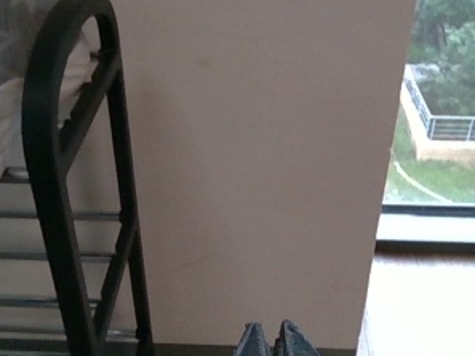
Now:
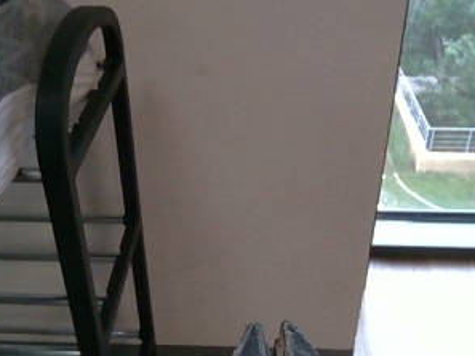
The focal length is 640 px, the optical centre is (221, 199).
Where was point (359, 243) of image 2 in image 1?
[363, 239]
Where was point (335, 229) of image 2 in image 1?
[339, 226]
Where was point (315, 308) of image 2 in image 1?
[318, 307]
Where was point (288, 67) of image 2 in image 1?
[292, 59]
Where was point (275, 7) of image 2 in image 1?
out of view
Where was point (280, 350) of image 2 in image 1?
on the gripper
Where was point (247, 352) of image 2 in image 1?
on the gripper
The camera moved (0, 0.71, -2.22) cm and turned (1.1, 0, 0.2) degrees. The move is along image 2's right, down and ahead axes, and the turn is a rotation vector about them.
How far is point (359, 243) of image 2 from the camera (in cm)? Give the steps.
Same point in image 1: (363, 239)
Lens distortion: small
With the camera's turn undone = (363, 239) rotated by (-1.1, 0, -0.2) degrees = (363, 251)
Disparity in y = 251 - 243 = 8 px, too small to triangulate
Depth ~ 62.1 cm
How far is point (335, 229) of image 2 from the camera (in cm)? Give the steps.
Same point in image 1: (339, 226)
Lens distortion: small
With the camera's turn undone = (339, 226) rotated by (-1.1, 0, -0.2) degrees = (339, 238)
Disparity in y = 238 - 229 = 9 px, too small to triangulate
Depth ~ 61.2 cm
